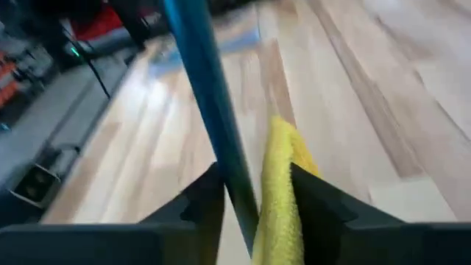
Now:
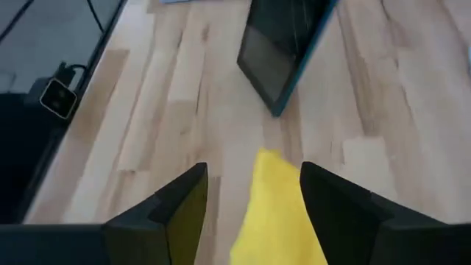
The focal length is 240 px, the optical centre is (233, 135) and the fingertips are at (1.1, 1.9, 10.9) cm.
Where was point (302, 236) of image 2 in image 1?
out of view
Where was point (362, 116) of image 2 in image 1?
[391, 151]
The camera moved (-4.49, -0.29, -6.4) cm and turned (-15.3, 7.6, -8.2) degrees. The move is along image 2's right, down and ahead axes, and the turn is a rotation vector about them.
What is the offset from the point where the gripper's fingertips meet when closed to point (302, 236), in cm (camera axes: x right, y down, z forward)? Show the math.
Same point in image 1: out of view, so can't triangulate
Depth ≈ 21.2 cm
Right of the camera = (x − centre x) × depth ÷ focal length = (302 − 233) × 21.2 ÷ 240 = 6.1 cm
Down from the camera = (y − centre y) × depth ÷ focal length = (236 − 135) × 21.2 ÷ 240 = 8.9 cm
From the fingertips = (right, down, depth) − fingertips = (6.1, 8.9, 21.2) − (1.1, 1.9, 10.9) = (5.0, 7.0, 10.3) cm
Between the fingers? no
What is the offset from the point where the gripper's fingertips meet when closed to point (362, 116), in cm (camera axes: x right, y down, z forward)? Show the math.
Same point in image 1: (391, 151)
Lens distortion: small
With the camera's turn undone = (391, 151) rotated by (15.3, -7.6, 8.2) degrees = (350, 107)
Parallax in x = 350 − 362 = -12 px
Pixels from centre = 350 − 233 = 117 px
Depth = (focal length × move right − pixels from centre × move ahead) ÷ parallax = (240 × (-4.49) − 117 × (-6.4)) ÷ (-12) = (-1077.6 − (-748.8)) ÷ (-12) = -328.8 ÷ (-12) = 27.4 cm
Right of the camera ≈ 14.9 cm
Down from the camera ≈ -2.1 cm
From the fingertips = (right, down, depth) − fingertips = (14.9, -2.1, 27.4) − (1.1, 1.9, 10.9) = (13.8, -4.0, 16.5) cm
Between the fingers? no
